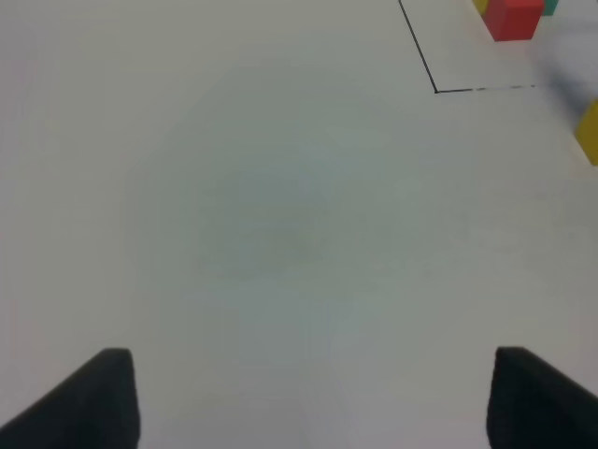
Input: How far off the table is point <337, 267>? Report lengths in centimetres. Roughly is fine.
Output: It's 0 cm up.
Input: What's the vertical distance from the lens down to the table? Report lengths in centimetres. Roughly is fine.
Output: The camera is at 35 cm.
